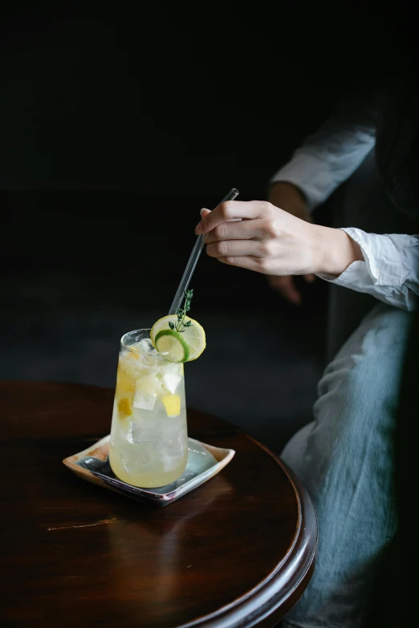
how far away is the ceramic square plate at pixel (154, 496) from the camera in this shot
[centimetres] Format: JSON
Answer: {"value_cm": 92}
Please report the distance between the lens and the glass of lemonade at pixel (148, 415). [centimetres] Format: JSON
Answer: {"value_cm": 94}
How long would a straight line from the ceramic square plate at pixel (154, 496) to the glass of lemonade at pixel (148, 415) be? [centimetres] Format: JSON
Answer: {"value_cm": 8}
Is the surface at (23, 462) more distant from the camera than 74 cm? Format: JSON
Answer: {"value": true}
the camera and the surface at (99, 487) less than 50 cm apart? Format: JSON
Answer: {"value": false}
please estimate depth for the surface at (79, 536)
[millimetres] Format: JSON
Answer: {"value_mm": 880}
